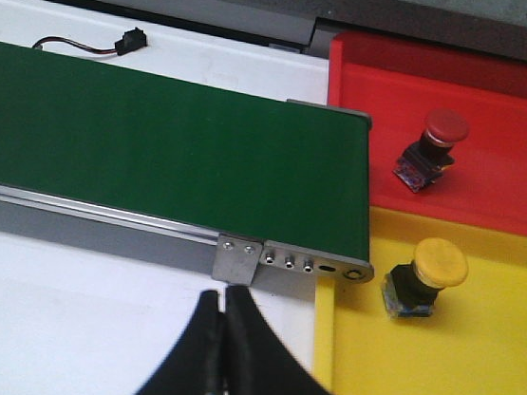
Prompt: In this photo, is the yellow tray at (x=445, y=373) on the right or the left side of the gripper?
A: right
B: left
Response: A

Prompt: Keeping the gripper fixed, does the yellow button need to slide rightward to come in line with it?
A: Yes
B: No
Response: B

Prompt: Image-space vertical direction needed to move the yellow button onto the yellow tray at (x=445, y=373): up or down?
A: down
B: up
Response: A

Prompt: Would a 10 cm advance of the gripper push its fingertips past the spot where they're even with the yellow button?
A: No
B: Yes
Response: A

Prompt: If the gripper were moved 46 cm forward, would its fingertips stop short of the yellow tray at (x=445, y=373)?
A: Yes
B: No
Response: B

